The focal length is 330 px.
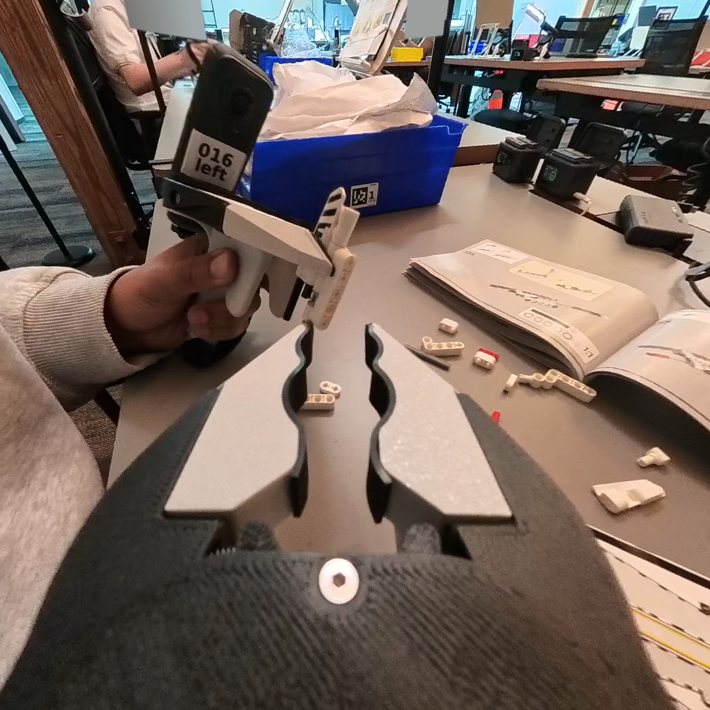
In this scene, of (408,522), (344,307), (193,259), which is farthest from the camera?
(344,307)

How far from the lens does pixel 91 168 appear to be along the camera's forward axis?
133.2cm

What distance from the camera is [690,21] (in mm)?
2637

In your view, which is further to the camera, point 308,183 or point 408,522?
point 308,183

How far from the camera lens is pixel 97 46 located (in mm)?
1287

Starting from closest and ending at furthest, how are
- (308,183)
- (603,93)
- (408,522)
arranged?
1. (408,522)
2. (308,183)
3. (603,93)

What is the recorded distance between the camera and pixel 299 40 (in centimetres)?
154.3

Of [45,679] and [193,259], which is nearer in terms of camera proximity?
[45,679]

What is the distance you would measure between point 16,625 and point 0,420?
9.0 centimetres

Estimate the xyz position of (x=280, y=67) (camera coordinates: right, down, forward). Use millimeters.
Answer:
(-92, -351, 394)

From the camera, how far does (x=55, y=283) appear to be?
22.9 centimetres

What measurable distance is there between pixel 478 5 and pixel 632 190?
8.041 feet

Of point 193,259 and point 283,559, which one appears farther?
point 193,259

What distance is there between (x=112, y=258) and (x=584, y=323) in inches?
77.24

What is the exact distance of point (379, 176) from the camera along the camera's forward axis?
428 mm

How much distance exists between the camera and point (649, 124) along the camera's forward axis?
1462mm

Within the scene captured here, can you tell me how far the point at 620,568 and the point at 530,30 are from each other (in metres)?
6.655

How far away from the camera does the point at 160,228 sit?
420 mm

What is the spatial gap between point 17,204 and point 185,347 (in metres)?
3.312

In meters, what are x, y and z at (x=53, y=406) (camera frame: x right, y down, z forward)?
(-0.183, 0.031, 0.190)

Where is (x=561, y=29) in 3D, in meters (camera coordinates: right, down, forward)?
(1.460, -2.319, 2.402)

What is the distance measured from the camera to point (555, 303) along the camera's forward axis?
289mm

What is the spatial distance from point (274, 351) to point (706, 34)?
5.033 meters
